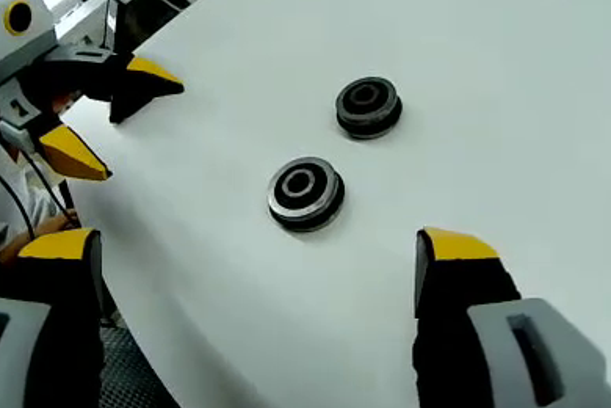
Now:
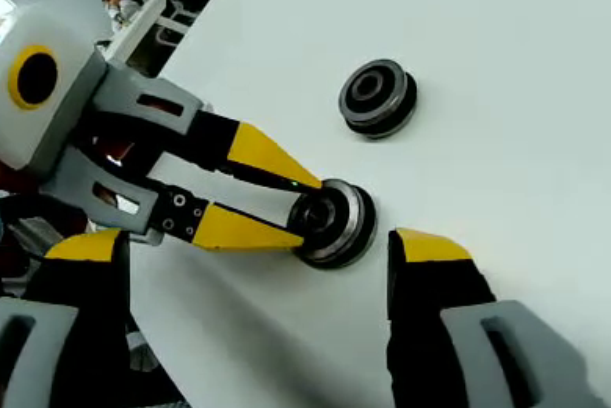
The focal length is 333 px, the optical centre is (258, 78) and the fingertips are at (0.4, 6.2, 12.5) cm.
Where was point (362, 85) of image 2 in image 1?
[360, 92]
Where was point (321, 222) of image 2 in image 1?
[299, 188]
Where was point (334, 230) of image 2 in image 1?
[307, 198]
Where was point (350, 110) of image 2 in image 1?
[344, 109]
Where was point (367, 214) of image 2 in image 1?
[338, 194]
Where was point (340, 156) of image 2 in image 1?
[324, 143]
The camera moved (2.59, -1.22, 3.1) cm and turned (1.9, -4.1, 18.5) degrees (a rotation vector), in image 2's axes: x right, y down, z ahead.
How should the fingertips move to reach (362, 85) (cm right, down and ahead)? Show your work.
Match in image 1: (360, 92)
Lens distortion: small
Without the rotation = (360, 92) rotated by (-1.9, 4.1, -18.5) degrees = (387, 66)
Shift in x = 387 − 362 = 25 px
Pixels from centre = 387 − 258 = 129 px
Depth = (focal length × move right − pixels from centre × move ahead) / shift = (333 × 2.59 − 129 × 3.1) / 25 = (862.47 − 399.9) / 25 = 462.57 / 25 = 18.5 cm
Right of the camera ≈ 6.0 cm
Down from the camera ≈ 0.4 cm
Offset = (right, down, depth) − fingertips = (6.0, 0.4, 18.5) − (0.4, 6.2, 12.5) = (5.6, -5.8, 6.0) cm
Would the fingertips close on that exact spot? no
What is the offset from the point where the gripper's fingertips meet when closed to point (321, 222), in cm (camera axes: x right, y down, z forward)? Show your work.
Match in image 1: (299, 188)
Lens distortion: too large to triangulate
Depth by eye ≈ 13.7 cm
Right of the camera ≈ 2.8 cm
Down from the camera ≈ 6.4 cm
Offset = (right, down, depth) − fingertips = (2.8, 6.4, 13.7) − (0.4, 6.2, 12.5) = (2.4, 0.2, 1.2) cm
Would the fingertips close on that exact spot? maybe
